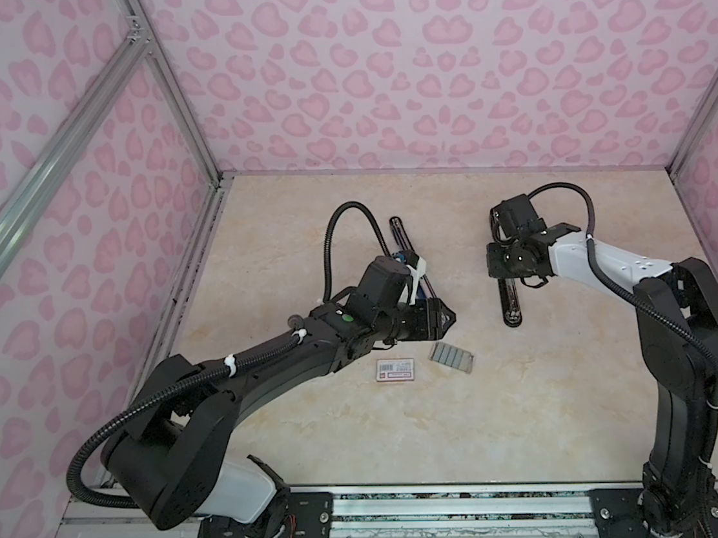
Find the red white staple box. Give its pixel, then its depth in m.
(387, 369), 0.888 m
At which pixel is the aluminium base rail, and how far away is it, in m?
(348, 529), 0.744 m
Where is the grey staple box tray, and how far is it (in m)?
(452, 356), 0.918 m
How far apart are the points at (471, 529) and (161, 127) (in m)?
0.97
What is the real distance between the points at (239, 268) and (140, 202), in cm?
23.5
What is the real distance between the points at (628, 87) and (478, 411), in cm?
76.8
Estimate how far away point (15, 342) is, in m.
0.68
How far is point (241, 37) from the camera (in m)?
0.98
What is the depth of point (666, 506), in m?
0.65
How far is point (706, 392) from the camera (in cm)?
55.4
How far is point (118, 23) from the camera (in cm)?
89.0
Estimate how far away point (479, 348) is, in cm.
93.6
